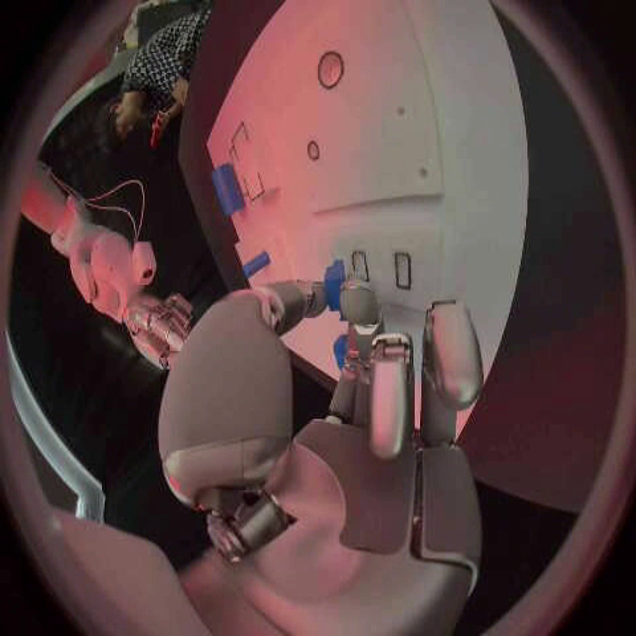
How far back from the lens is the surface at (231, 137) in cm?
Approx. 18.5 cm.
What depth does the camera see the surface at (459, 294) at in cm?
Approx. 10.5 cm.
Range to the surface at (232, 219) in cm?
Approx. 29.7 cm.
